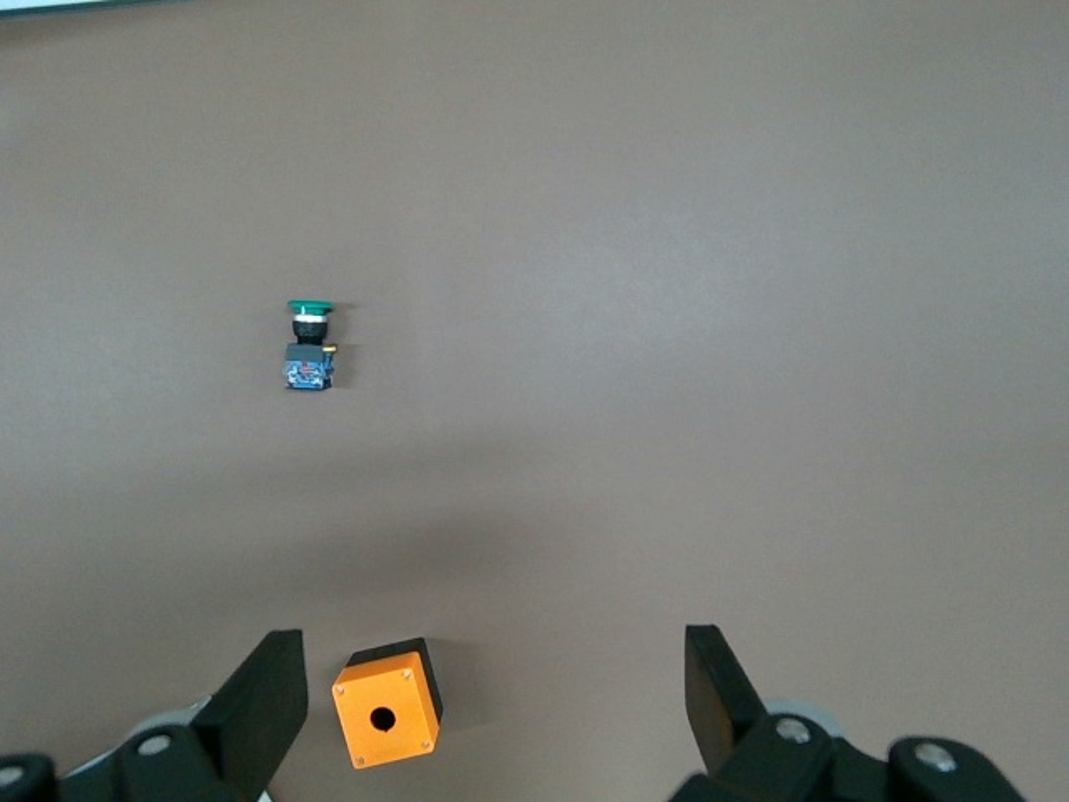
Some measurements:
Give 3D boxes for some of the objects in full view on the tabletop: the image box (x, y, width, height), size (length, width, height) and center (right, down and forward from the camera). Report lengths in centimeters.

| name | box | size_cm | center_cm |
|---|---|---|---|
| orange and black box | [332, 638, 111, 131] | [8.5, 8.0, 6.1] | [-12.6, 26.5, 57.7] |

